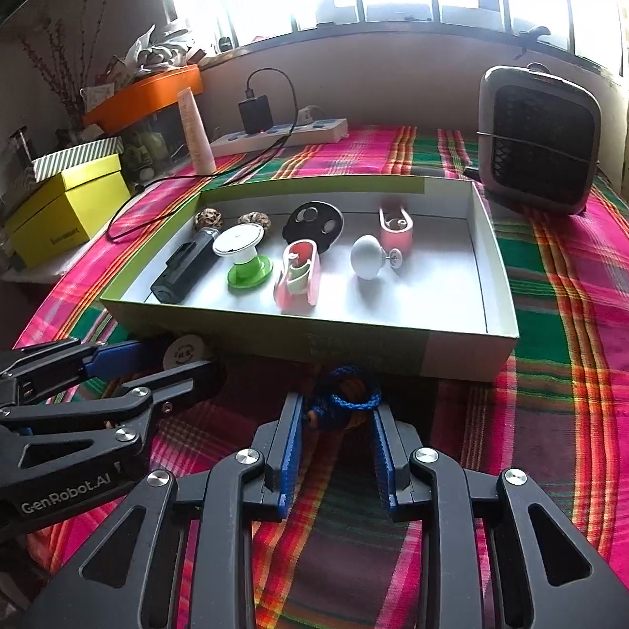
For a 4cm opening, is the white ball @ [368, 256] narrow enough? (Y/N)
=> Y
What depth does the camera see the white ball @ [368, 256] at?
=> 16.4cm
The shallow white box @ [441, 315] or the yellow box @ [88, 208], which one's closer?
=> The shallow white box
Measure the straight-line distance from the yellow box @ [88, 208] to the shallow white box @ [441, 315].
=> 51.4cm
